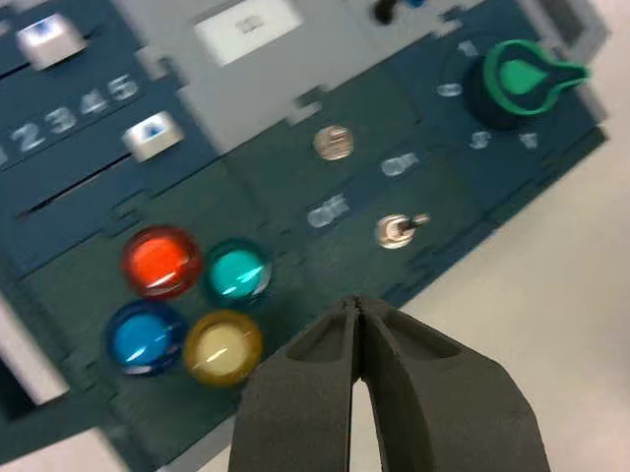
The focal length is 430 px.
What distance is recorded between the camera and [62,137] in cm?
19.2

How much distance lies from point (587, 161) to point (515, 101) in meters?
0.17

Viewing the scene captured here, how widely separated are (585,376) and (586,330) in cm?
3.5

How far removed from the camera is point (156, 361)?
18.3cm

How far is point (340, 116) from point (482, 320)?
0.19 meters

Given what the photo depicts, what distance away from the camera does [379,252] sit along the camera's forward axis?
0.22 m

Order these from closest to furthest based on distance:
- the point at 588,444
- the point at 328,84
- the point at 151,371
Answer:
the point at 151,371
the point at 328,84
the point at 588,444

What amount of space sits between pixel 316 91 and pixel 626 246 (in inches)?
11.69

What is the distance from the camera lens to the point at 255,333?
19.5 cm

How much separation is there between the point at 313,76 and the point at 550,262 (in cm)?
23.6

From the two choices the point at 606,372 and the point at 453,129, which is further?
the point at 606,372

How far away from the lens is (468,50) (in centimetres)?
24.1

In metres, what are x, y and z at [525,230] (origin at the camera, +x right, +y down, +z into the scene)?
(0.162, -0.004, 0.324)

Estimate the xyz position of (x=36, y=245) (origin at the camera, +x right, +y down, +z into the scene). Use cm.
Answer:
(-11.9, 0.4, 18.5)

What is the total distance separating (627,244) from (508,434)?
367 millimetres

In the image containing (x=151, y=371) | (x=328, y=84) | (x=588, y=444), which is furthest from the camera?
(x=588, y=444)

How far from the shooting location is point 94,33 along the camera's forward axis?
0.20 m

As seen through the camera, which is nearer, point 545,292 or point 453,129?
point 453,129

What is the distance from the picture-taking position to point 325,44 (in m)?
0.22

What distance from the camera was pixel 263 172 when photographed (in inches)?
8.21

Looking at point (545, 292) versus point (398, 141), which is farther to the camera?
point (545, 292)

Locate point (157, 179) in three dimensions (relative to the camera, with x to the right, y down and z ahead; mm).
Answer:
(-72, -26, 198)

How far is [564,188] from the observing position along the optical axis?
13.19 inches
